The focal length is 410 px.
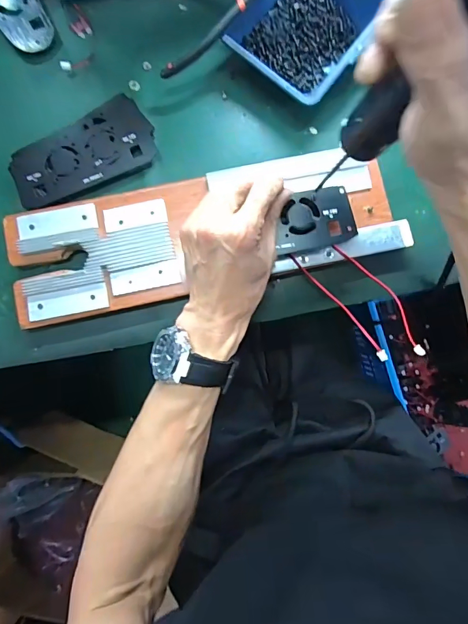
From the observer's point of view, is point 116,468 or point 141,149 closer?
point 116,468

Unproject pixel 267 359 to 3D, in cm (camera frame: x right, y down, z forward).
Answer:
(4.7, 6.4, 58.4)

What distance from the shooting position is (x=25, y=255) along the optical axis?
39.7 cm

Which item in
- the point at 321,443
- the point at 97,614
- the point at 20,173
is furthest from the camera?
the point at 321,443

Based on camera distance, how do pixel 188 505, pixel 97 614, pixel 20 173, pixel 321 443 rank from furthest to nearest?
pixel 321 443
pixel 20 173
pixel 188 505
pixel 97 614

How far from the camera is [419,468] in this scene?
1.568ft

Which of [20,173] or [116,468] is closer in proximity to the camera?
[116,468]

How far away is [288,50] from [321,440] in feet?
1.415

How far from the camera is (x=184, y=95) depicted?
425mm

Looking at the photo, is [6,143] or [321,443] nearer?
[6,143]

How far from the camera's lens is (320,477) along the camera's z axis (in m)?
0.464

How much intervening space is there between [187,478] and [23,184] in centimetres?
32.2

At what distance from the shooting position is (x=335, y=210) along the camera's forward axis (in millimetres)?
382

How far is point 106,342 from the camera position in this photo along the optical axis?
0.421 m

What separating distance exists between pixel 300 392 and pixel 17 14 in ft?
1.764

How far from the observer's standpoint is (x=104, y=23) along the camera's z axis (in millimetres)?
427

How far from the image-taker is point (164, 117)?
1.381 feet

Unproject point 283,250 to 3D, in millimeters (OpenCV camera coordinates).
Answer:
(46, -58, 382)

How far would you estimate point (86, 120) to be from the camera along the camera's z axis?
41.3 cm

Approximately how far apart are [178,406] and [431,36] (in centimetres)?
30.2

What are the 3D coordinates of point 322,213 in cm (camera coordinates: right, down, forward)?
(8.4, -9.4, 38.3)

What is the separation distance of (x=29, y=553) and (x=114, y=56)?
1.061m

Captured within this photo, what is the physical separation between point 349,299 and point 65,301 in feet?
0.908
